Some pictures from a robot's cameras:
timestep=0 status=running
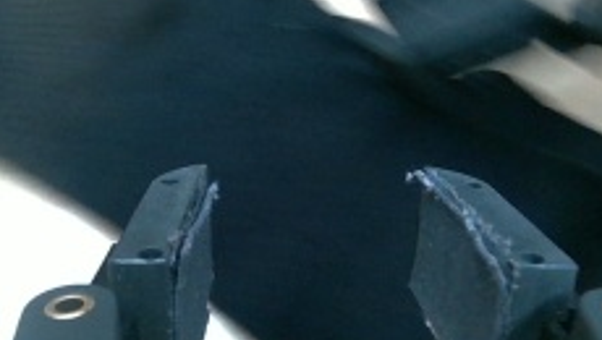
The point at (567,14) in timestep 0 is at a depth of 13 cm.
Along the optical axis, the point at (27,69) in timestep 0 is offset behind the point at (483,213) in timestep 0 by 8 cm.
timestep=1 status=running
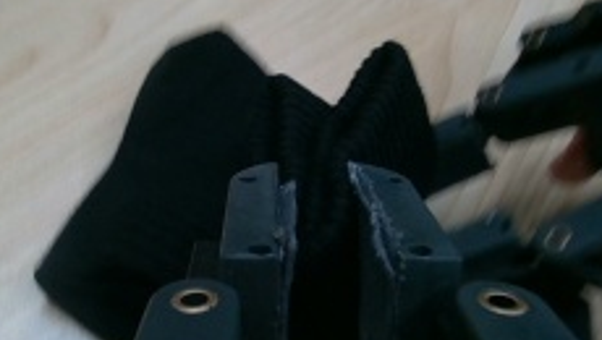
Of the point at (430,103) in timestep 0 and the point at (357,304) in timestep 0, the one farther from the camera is the point at (430,103) in timestep 0.
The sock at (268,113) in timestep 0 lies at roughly 17 cm from the camera.
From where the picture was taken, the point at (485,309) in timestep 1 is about 7 cm away.
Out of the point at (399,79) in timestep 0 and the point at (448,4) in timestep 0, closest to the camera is the point at (448,4) in timestep 0.
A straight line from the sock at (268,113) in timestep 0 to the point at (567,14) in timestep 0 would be 8 cm long.
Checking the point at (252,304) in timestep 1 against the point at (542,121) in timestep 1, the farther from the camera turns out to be the point at (542,121) in timestep 1.
